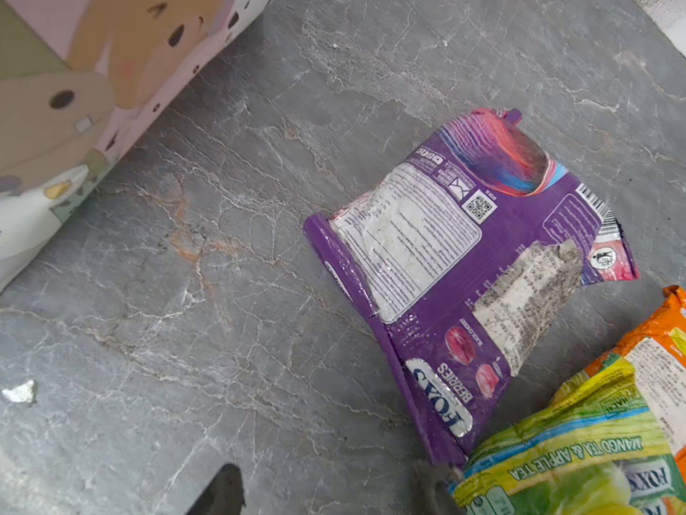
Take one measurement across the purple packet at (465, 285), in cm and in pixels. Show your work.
Physical size: about 12.8 cm
Edge pixels: (380, 344), (595, 196)
Apparent size = sqrt((595 - 380)^2 + (344 - 196)^2) = 261 px
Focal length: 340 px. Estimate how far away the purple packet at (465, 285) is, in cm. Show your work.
Depth = focal length * physical size / apparent size = 340 * 12.8 / 261 = 16.7 cm
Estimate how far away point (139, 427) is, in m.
0.15
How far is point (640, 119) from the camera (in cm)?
27.2
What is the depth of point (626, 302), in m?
0.23
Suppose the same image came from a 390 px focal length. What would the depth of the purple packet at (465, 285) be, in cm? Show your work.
Depth = focal length * physical size / apparent size = 390 * 12.8 / 261 = 19.1 cm
